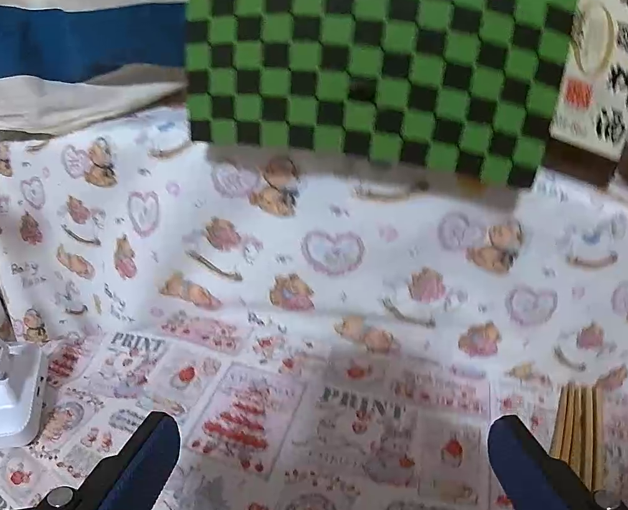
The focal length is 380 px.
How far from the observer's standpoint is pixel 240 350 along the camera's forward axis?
0.828 ft

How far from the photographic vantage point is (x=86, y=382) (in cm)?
23.5

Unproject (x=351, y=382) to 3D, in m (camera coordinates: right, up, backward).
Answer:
(0.024, -0.081, -0.235)

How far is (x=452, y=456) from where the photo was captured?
187 millimetres

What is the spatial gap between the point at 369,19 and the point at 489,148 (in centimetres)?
7.7

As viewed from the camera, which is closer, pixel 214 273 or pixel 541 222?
pixel 541 222

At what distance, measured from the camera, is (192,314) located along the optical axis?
0.905 ft

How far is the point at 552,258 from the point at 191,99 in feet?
0.706

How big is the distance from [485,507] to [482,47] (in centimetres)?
22.5

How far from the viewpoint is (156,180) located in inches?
8.83

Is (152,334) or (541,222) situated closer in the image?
(541,222)

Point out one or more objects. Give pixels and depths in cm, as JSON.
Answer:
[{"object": "green checkered box", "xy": [377, 47], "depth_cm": 14.3}]

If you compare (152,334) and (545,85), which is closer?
(545,85)

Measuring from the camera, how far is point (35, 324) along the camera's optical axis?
0.298 meters

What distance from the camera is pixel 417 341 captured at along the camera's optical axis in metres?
0.248

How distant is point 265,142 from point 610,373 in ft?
0.958

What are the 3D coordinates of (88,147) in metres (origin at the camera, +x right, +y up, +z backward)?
(-0.154, 0.078, -0.223)

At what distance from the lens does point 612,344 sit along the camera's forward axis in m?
0.209
